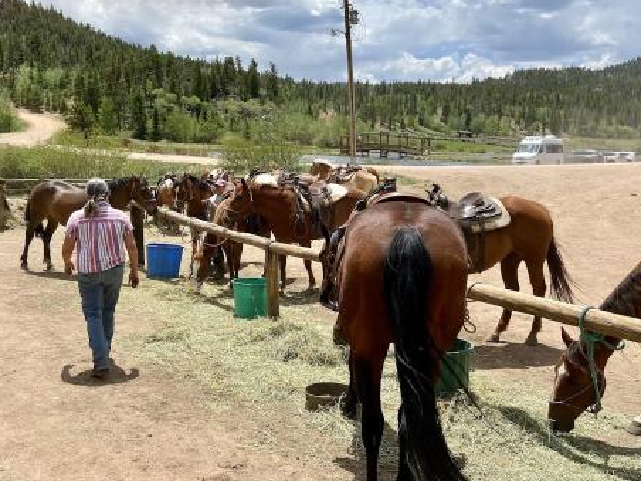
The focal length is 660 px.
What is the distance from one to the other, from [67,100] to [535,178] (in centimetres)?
6283

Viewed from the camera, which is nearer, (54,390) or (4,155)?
(54,390)

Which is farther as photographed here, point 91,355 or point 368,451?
point 91,355

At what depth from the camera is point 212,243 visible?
29.9 ft

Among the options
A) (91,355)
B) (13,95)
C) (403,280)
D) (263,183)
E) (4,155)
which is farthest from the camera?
(13,95)

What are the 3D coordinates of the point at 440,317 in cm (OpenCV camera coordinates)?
(59, 38, 323)

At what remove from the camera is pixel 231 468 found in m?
3.77

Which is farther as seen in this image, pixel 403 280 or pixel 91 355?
pixel 91 355

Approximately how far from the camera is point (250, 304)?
7.38 metres

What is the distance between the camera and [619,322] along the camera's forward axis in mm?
3672

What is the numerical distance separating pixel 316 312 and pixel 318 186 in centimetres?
213

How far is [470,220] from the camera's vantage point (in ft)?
21.7

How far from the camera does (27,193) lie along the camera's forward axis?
1789cm

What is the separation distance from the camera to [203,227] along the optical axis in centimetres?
882

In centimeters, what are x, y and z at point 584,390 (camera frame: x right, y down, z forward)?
(174, 99, 432)

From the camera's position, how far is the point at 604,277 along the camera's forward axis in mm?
11202

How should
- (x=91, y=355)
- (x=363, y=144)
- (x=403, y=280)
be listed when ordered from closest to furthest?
(x=403, y=280), (x=91, y=355), (x=363, y=144)

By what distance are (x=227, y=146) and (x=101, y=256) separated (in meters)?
20.9

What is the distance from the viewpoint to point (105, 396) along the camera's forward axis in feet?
16.1

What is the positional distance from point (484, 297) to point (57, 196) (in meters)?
7.76

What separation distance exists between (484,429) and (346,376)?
142cm

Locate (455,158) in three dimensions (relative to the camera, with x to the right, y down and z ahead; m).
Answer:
(9.81, -5.95, 47.76)

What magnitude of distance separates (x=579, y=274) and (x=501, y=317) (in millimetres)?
4621
